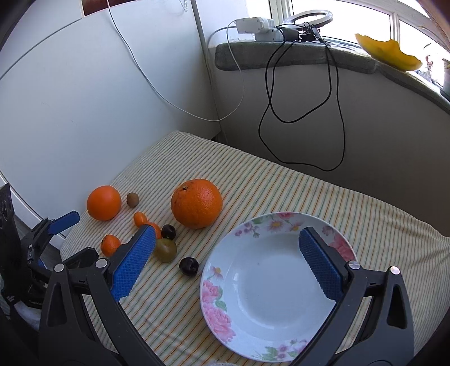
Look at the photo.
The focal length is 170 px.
1. In physical terms, which is narrower: the large orange at (196, 203) or the dark fruit at (188, 265)?
the dark fruit
2. Horizontal direction for moving the floral white bowl at (264, 304) to the large orange at (196, 203)? (left/right)
left
3. In the photo, does the dark fruit at (188, 265) lie right or left of the floral white bowl at (264, 304)?
left
4. Considering only the image's vertical axis, to reach the large orange at (196, 203), which way does the floral white bowl at (264, 304) need to move?
up
5. Ignoring horizontal offset, is the large orange at (196, 203) down or up from the dark fruit at (188, 265) in the frame?
up
